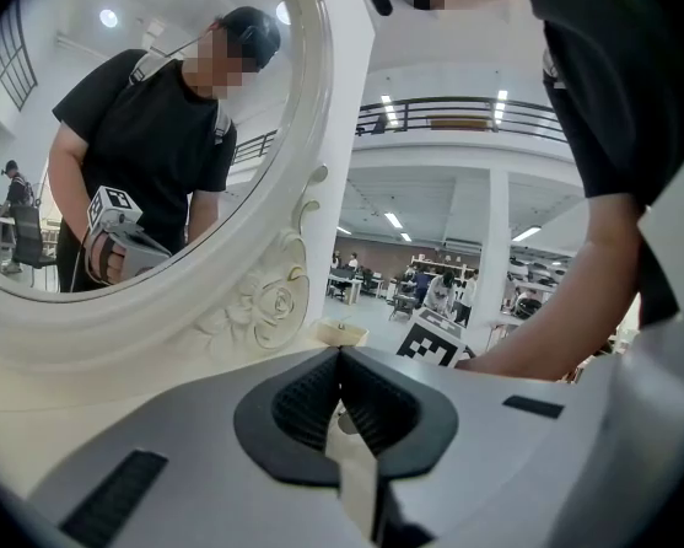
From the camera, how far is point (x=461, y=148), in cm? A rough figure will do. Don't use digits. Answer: one hundred seventy-seven centimetres
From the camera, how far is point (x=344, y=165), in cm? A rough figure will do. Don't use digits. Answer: forty-four centimetres
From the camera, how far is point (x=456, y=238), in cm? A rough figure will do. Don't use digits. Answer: four hundred fifty-one centimetres
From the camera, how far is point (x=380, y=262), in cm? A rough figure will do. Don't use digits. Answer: five hundred six centimetres
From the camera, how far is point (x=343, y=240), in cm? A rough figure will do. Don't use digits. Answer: five hundred twenty-eight centimetres
